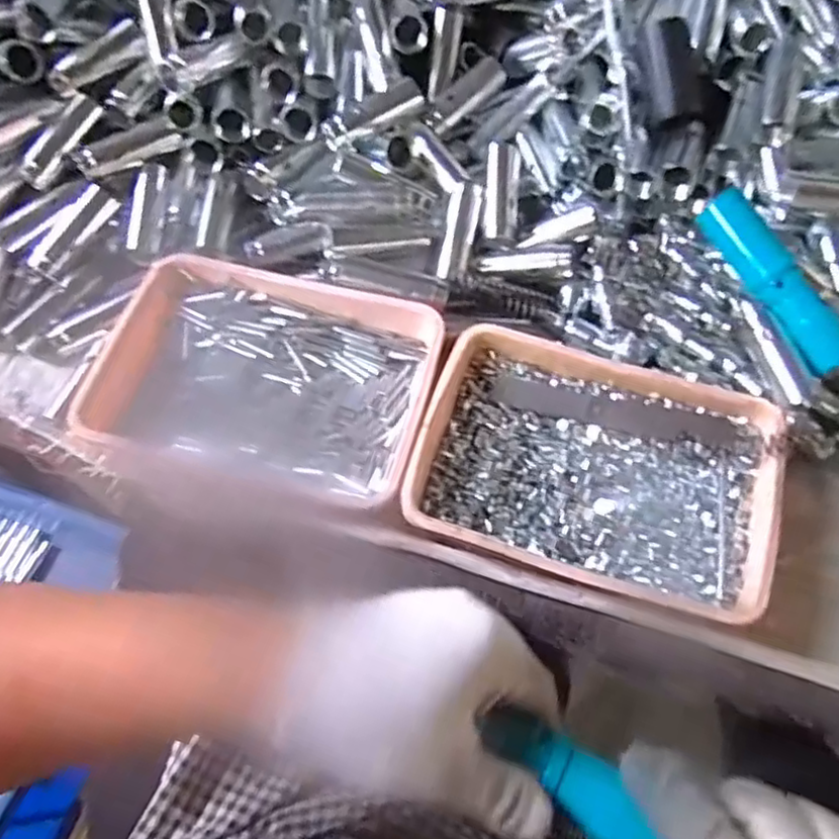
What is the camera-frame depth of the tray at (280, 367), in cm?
41.9
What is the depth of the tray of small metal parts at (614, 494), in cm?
39.6
